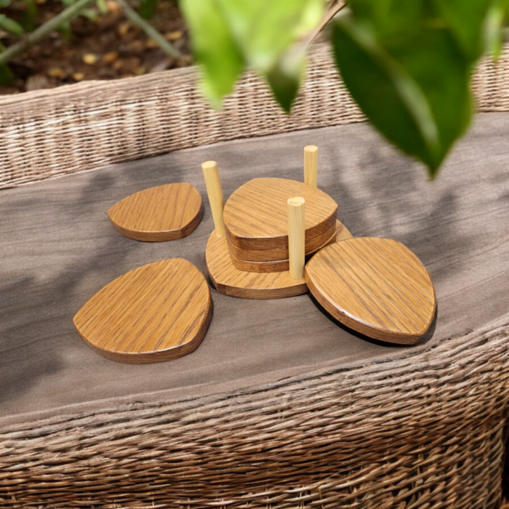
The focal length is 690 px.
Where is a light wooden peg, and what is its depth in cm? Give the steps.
Pixel: (296, 236)
Edge pixels: (296, 196), (297, 278)
Size in the image = sqrt((297 - 296)^2 + (278 - 196)^2) = 82 px
Real size ≈ 6.6 cm
Distance = focal length * real size / size in the image = 690 * 6.6 / 82 = 55.5 cm
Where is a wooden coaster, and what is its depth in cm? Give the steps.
Pixel: (147, 313)
Edge pixels: (81, 335), (209, 293)
Size in the image = sqrt((209 - 81)^2 + (335 - 293)^2) = 135 px
Real size ≈ 11.2 cm
Distance = focal length * real size / size in the image = 690 * 11.2 / 135 = 57.2 cm
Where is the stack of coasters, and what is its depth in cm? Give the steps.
Pixel: (271, 223)
Edge pixels: (226, 236), (337, 206)
Size in the image = sqrt((337 - 226)^2 + (236 - 206)^2) = 115 px
Real size ≈ 9.9 cm
Distance = focal length * real size / size in the image = 690 * 9.9 / 115 = 59.4 cm
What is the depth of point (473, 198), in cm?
68.8
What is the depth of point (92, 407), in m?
0.513
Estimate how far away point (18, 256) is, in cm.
67.6
